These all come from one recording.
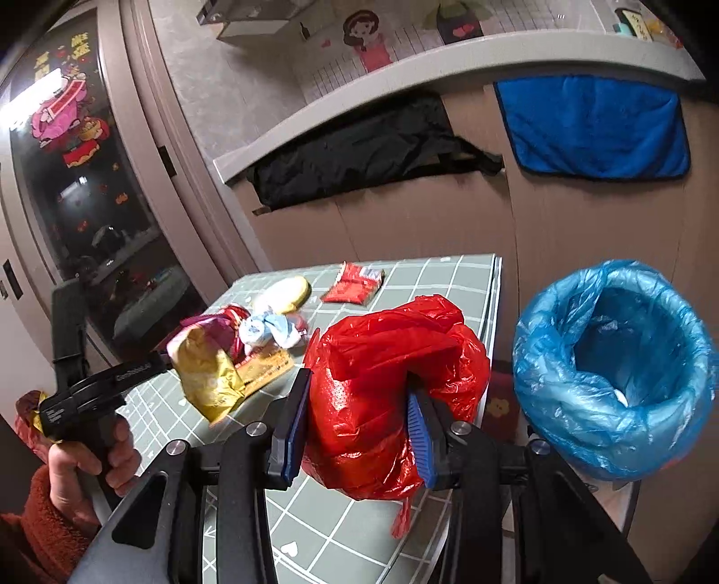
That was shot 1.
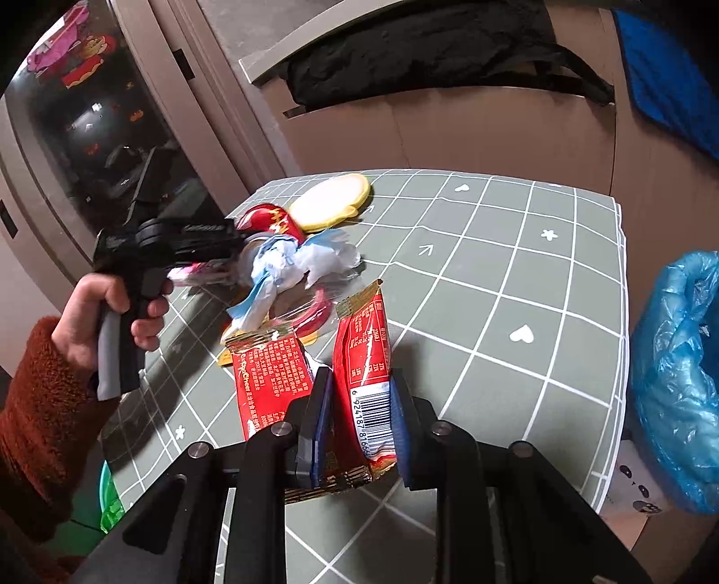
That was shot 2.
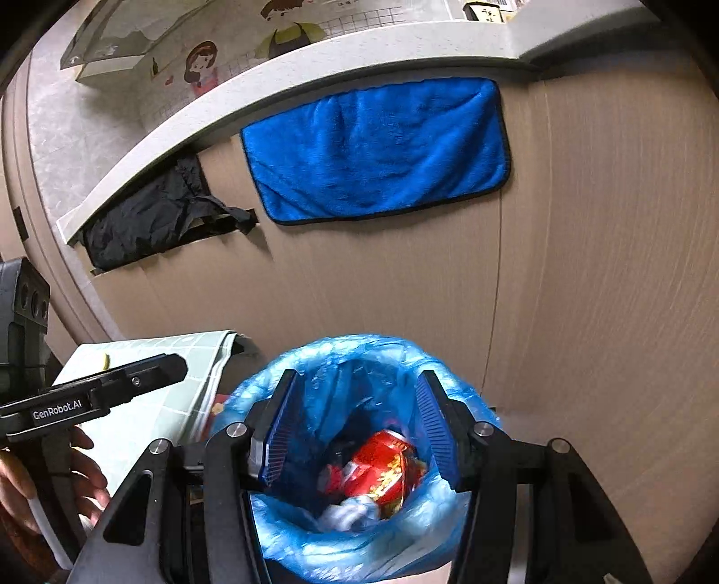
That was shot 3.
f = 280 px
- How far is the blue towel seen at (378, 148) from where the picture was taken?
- 12.0 inches
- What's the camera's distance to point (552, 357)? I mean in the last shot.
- 11.2 inches
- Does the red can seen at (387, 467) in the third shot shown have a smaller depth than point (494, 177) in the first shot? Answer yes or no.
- yes
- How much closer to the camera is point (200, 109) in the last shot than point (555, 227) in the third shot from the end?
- 4.3 inches
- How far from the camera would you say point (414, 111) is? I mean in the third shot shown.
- 10.5 inches
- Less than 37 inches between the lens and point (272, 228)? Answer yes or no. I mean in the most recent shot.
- yes
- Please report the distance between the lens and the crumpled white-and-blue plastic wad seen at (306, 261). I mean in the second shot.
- 8.0 inches
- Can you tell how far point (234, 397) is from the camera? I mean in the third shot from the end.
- 8.6 inches
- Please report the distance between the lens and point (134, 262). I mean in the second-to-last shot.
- 6.0 inches
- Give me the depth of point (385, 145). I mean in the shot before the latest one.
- 22.6 inches
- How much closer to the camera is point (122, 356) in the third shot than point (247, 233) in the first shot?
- 26.5 inches
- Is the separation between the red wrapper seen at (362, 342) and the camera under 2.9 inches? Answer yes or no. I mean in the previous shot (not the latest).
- no
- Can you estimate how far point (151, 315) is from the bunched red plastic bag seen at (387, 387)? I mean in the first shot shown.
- 57.1 inches
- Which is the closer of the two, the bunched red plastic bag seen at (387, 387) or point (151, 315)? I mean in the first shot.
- the bunched red plastic bag seen at (387, 387)
